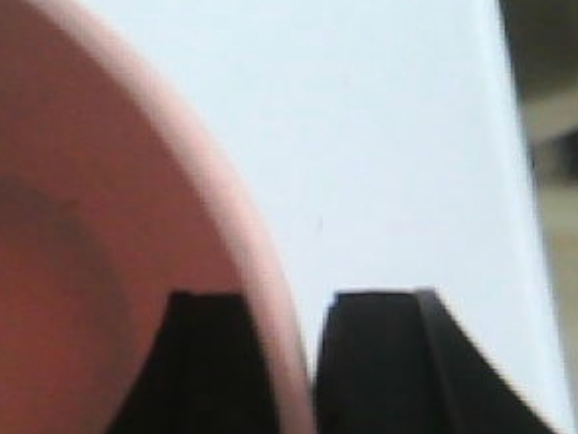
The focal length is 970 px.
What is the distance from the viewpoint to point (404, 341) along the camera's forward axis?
0.362 feet

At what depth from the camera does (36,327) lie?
17.3 centimetres

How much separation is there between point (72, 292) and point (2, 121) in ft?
0.10

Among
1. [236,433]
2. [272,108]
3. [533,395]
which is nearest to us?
[236,433]

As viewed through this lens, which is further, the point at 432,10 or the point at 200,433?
the point at 432,10

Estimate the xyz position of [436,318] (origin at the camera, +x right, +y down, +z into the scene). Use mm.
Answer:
(17, 11, 114)

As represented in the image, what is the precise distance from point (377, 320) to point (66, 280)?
0.243 feet

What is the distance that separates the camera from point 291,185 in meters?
0.48

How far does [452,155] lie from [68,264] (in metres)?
0.42

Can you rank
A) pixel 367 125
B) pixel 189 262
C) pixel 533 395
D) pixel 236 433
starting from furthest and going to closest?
pixel 533 395, pixel 367 125, pixel 189 262, pixel 236 433

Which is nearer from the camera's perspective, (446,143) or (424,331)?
(424,331)

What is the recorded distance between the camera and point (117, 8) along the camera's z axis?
0.43 m

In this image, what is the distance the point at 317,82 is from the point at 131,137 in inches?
14.01

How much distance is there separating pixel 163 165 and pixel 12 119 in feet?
0.09

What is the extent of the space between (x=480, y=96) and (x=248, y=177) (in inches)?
7.77

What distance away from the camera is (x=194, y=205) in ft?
0.52

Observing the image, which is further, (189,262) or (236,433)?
(189,262)

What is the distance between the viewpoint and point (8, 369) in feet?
0.57

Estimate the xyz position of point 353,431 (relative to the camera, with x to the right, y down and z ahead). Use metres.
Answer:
(0.006, 0.021, 0.100)

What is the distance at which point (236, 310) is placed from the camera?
11.6 centimetres

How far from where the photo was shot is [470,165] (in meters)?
0.57

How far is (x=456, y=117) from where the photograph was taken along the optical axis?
57.3 cm

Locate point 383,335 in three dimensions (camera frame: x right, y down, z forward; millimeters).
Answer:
(11, 13, 111)
